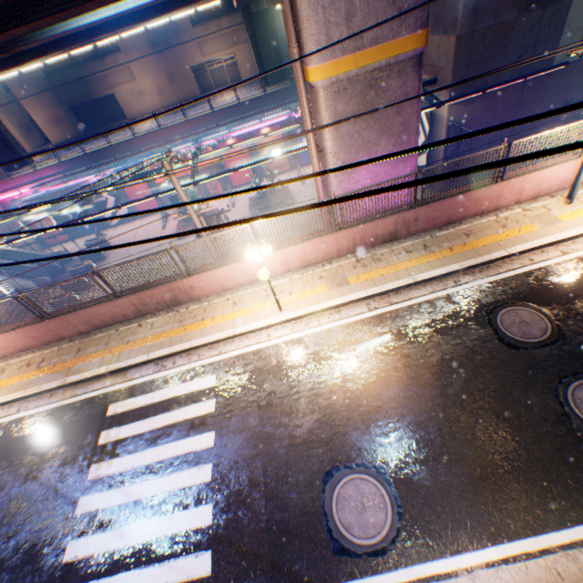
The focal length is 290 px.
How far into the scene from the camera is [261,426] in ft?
22.3

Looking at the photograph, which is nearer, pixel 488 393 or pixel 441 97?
pixel 488 393

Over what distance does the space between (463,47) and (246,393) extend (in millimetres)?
20827

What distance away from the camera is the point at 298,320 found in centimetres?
873

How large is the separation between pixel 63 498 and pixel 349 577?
6.53 meters

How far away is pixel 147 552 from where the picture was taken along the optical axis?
18.5 feet

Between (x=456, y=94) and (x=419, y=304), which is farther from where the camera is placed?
(x=456, y=94)

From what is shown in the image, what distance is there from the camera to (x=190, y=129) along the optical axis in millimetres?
26766

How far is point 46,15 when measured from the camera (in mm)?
9016

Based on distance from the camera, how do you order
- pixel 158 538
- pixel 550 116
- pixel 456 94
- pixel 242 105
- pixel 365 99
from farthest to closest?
pixel 242 105
pixel 456 94
pixel 365 99
pixel 158 538
pixel 550 116

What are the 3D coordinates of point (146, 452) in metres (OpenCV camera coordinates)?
(-3.50, 3.88, 7.03)

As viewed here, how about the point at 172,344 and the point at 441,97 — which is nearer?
the point at 172,344

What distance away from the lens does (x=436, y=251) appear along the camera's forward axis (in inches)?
356

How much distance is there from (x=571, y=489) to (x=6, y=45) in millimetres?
23973

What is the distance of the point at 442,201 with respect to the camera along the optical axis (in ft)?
29.8

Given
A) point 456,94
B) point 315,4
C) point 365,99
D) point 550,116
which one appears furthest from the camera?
point 456,94

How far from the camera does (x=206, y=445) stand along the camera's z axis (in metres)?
6.79

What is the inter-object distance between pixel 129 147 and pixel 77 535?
29.7 metres

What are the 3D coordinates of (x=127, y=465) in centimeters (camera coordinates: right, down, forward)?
(-387, 413, 691)

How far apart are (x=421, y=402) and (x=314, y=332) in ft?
10.4

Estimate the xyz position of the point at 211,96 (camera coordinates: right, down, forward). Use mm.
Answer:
(-1194, -2927, 4367)

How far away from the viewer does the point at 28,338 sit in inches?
397

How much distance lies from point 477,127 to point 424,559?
2290 cm
